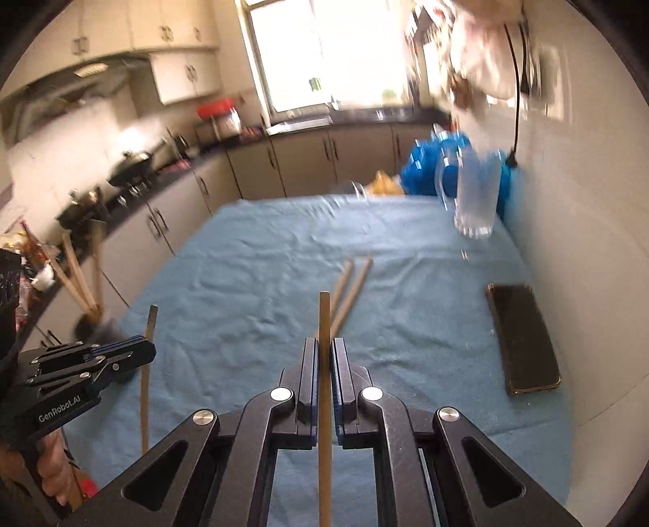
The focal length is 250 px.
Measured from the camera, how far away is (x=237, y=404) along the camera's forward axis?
242 mm

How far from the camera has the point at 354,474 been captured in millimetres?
172

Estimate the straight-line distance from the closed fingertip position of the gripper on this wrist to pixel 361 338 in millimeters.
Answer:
167

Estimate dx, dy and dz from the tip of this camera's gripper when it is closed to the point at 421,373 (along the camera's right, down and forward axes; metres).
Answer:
(0.107, 0.063, 0.109)

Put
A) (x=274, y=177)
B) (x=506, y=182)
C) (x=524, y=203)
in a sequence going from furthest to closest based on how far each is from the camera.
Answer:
(x=274, y=177), (x=506, y=182), (x=524, y=203)

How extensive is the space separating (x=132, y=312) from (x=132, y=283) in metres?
0.732

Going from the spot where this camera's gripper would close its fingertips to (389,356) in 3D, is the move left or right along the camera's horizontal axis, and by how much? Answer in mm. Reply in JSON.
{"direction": "right", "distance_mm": 76}

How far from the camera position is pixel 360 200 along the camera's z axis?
1.789 feet

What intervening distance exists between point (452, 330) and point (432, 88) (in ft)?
5.379

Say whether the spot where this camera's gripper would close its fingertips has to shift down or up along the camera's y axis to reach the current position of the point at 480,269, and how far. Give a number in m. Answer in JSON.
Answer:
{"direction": "up", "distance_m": 0.053}

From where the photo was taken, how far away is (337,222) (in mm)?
488

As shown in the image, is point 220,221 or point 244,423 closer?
point 244,423

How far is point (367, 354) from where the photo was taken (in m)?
0.269

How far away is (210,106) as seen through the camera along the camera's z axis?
147.1 cm

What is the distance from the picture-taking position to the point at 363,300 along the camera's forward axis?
32.8 centimetres

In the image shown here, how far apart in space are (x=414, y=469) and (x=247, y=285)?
14.79 inches

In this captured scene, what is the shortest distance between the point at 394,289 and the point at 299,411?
282 millimetres

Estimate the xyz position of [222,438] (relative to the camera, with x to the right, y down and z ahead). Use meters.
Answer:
(-0.030, 0.049, 0.062)

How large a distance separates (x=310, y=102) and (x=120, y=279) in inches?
73.64

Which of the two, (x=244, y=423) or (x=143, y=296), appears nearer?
(x=244, y=423)

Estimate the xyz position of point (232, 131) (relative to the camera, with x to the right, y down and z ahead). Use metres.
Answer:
(-0.602, -1.026, 1.417)

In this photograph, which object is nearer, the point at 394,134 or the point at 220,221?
the point at 220,221

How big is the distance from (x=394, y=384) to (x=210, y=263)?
0.397 meters

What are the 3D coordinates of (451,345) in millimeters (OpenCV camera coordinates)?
(152, 76, 253)

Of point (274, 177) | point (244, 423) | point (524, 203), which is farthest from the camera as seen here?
point (274, 177)

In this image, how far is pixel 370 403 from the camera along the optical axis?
74 millimetres

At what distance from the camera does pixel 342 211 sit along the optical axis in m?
0.517
